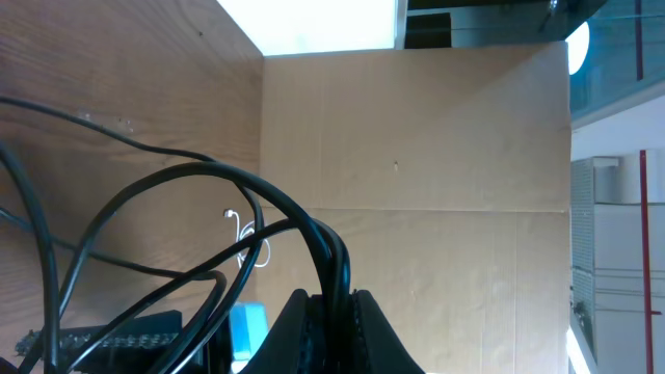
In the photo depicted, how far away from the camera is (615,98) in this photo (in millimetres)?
1424

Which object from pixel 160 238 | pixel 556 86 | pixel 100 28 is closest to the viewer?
pixel 100 28

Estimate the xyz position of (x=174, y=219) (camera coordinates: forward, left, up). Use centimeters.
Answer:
(54.8, 26.2, -5.2)

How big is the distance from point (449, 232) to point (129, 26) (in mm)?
748

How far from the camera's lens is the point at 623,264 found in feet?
8.745

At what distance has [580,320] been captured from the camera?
2.909m

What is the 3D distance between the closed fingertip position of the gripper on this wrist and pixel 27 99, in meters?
0.390

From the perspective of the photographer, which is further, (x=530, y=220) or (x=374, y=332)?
(x=530, y=220)

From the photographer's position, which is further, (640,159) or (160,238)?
(640,159)

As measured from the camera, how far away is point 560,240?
78.9 centimetres

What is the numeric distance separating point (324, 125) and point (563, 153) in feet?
1.899

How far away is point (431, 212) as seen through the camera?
2.739ft

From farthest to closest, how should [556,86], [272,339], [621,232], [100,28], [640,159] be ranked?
[621,232] → [640,159] → [556,86] → [100,28] → [272,339]

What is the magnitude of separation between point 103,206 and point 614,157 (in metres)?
3.439

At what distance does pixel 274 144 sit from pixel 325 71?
0.236 metres

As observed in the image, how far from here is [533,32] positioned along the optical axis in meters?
3.082

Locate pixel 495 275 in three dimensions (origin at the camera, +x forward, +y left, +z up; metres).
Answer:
(0.811, -0.386, -0.213)

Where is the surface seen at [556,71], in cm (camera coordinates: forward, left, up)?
(79.0, -52.3, 27.5)

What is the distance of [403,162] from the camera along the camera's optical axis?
0.847 m

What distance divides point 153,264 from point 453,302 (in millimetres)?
671

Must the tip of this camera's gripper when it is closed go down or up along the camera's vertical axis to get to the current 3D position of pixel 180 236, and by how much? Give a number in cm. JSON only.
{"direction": "down", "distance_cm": 4.8}

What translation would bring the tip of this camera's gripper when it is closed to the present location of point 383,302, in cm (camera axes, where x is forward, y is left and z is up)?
(75.6, -12.4, -25.8)

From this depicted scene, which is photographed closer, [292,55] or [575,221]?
[292,55]

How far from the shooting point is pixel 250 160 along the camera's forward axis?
859mm

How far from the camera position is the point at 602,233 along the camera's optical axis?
8.914ft

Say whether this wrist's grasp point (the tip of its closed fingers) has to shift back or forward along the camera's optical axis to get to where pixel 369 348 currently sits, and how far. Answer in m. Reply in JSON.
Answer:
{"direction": "back", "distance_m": 0.034}

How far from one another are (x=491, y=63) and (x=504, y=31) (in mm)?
2844
